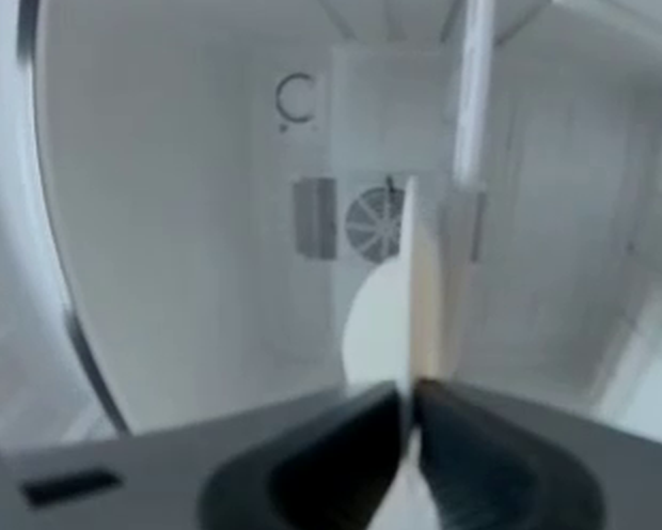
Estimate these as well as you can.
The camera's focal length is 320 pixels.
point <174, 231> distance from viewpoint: 9 in.
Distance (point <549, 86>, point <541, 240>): 6 in.
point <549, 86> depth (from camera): 8 in.
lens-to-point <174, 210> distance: 8 in.
